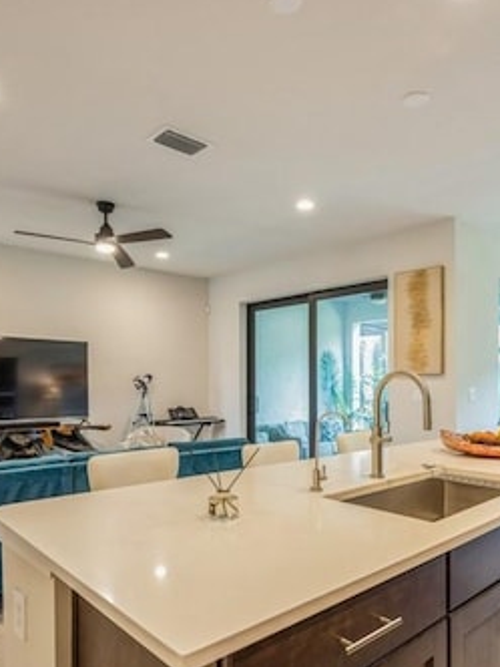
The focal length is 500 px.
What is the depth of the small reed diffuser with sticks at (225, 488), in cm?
146.9
